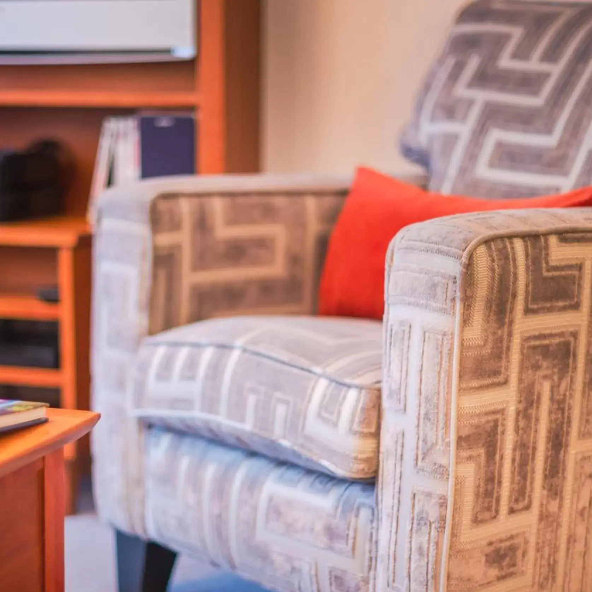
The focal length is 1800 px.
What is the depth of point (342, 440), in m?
2.51
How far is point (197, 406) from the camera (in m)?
2.75
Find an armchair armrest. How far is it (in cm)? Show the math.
Location: (189, 283)
Endpoints: (97, 503), (269, 175)
Apparent span = sqrt((269 - 97)**2 + (503 - 175)**2) = 370 px
True span ~ 60.2 cm
Distance from the camera = focal length * true span / apparent span = 1800 * 60.2 / 370 = 292.9 cm
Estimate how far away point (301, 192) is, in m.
3.08
